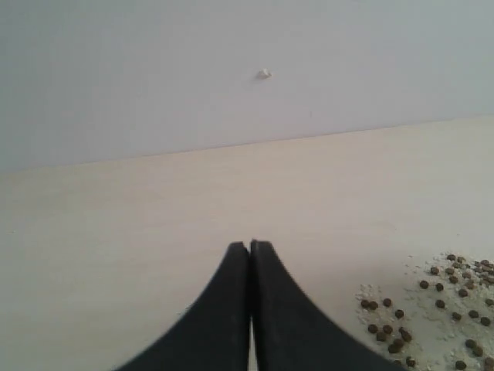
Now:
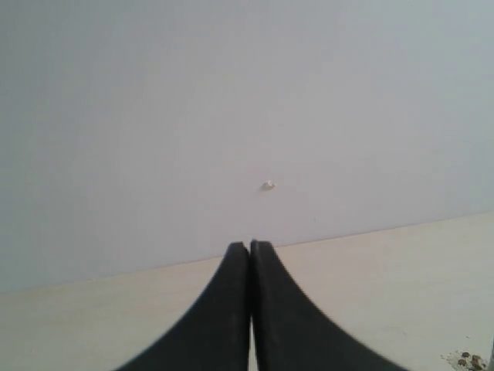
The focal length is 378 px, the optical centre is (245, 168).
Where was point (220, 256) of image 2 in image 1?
[210, 146]
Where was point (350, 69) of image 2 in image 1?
out of view
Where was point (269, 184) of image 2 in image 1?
[265, 72]
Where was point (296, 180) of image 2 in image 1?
[297, 67]
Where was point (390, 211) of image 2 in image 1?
[392, 106]
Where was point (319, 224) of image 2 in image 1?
[317, 117]
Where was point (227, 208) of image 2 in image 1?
[219, 95]
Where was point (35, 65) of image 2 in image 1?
out of view
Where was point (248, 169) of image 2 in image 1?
[244, 52]
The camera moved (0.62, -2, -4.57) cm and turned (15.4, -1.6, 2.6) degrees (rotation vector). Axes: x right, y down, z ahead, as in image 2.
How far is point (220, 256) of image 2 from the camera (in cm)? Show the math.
In image 1: (210, 146)
Lens distortion: small
Corrected for the turn = (210, 146) rotated by (-15.4, 1.6, -2.6) degrees = (221, 250)
Disparity in y = 250 - 256 = -6 px, too small to triangulate
Depth ≈ 72.3 cm
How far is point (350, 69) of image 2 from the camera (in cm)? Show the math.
In image 1: out of view, so can't triangulate
Depth ≈ 67.0 cm
